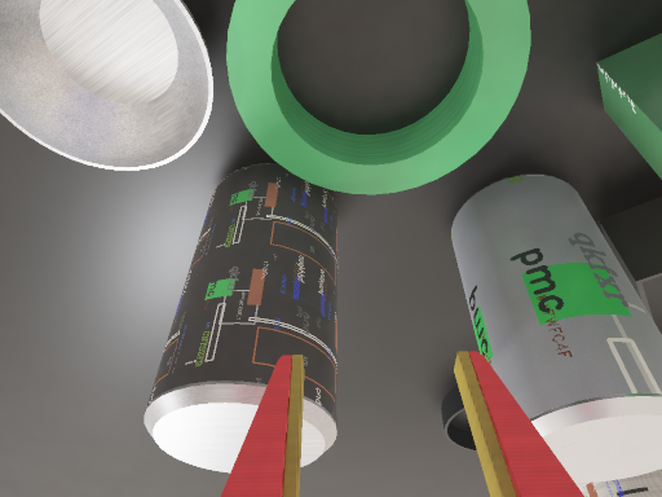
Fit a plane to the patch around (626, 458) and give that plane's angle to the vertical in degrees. 90
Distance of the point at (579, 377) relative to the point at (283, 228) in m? 0.118
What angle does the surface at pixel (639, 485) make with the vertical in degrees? 0
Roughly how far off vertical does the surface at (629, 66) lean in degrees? 0
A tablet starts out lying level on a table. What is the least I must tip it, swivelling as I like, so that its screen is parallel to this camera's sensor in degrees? 45
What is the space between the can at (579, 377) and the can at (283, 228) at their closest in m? 0.060
